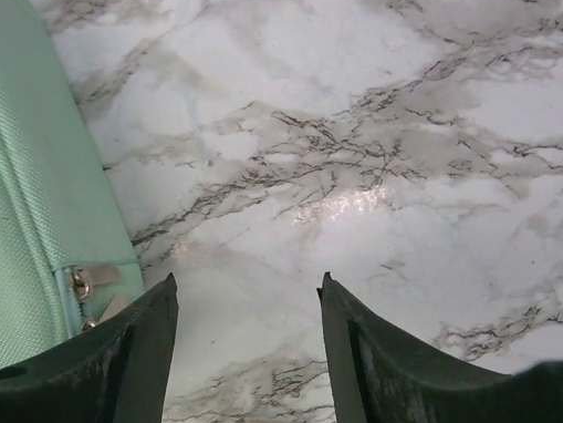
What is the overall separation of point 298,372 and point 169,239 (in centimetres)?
11.0

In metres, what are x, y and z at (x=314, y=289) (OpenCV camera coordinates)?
(0.020, 0.046, 0.257)

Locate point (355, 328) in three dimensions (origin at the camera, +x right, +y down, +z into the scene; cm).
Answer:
(1.7, 2.7, 10.0)

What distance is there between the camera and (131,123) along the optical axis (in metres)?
0.27

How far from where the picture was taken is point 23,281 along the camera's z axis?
16.0cm

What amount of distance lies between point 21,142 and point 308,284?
6.46 inches

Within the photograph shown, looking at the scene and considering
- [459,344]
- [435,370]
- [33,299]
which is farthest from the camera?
[459,344]

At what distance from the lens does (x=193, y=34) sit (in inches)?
10.76

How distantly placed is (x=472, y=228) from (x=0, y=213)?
9.59 inches

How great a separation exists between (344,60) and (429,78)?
0.05 meters

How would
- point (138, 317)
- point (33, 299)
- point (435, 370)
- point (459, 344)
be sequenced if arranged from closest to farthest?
1. point (435, 370)
2. point (138, 317)
3. point (33, 299)
4. point (459, 344)

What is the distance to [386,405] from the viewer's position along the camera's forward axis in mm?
72

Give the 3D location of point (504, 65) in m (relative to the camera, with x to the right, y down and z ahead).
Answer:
(0.136, -0.088, 0.272)

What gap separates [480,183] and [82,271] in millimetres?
224

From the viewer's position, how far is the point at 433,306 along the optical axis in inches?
10.09

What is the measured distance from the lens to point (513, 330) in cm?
25.5

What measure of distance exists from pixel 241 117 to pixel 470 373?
0.22 metres

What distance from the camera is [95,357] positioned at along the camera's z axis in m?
0.08

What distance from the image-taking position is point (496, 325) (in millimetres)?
255

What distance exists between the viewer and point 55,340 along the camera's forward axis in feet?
0.53

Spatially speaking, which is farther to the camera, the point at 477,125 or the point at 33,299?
the point at 477,125

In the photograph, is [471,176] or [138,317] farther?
[471,176]

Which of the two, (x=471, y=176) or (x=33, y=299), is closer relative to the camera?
(x=33, y=299)
